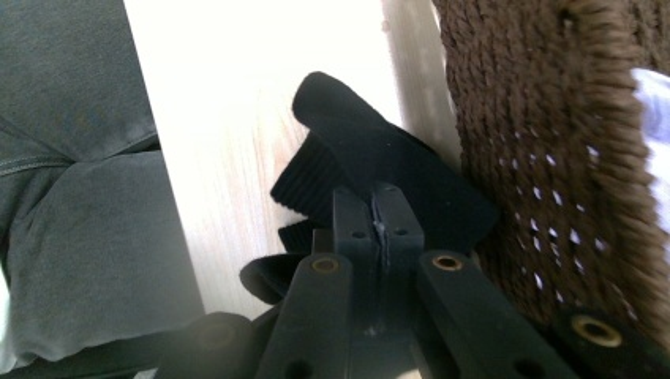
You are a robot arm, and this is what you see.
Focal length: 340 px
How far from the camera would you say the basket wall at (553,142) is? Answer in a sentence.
From where the picture was taken, the basket wall at (553,142) is about 4.5in away.

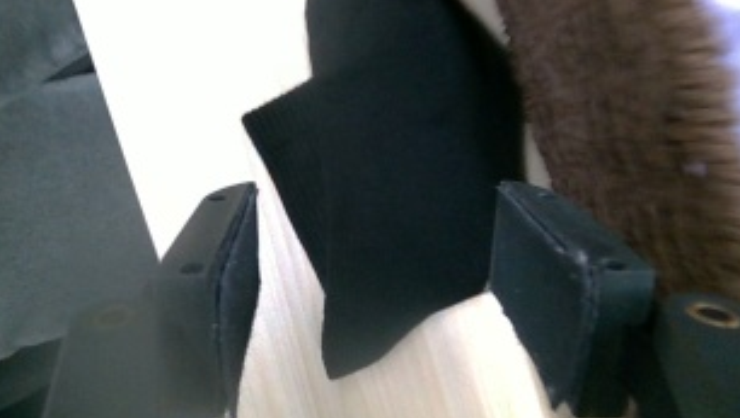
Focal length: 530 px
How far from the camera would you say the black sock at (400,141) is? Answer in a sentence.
From where the picture was taken, the black sock at (400,141) is about 8.4in away.

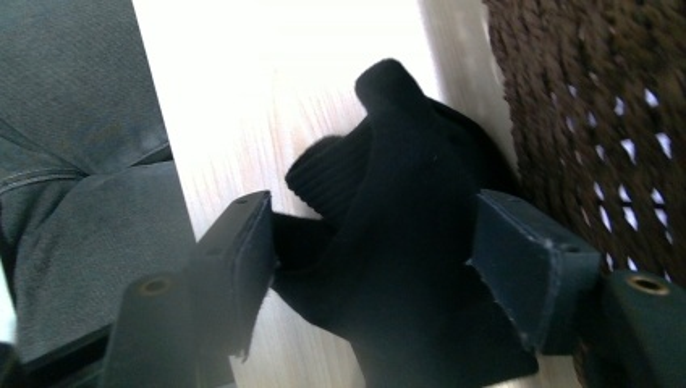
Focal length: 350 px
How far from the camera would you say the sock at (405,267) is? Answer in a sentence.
From where the picture was taken, the sock at (405,267) is about 6.0in away.

